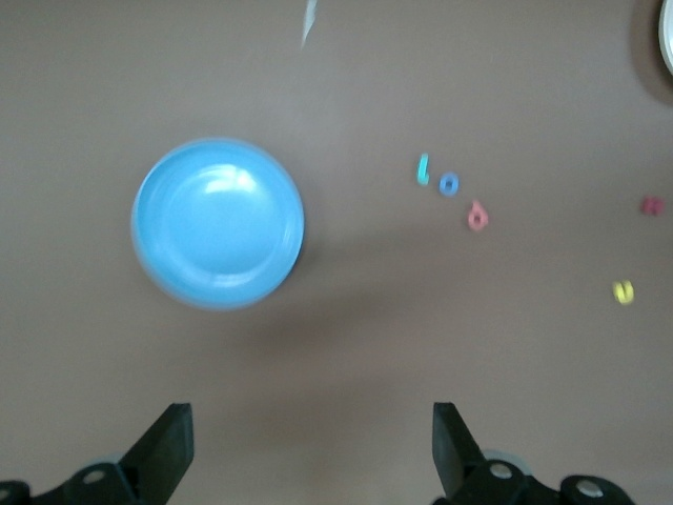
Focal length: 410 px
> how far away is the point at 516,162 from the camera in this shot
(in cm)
53.7
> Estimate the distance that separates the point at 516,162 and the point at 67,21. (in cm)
56.1
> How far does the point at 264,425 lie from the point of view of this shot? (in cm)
56.7
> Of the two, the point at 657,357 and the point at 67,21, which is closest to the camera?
point at 67,21
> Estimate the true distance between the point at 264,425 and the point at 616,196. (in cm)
58.5
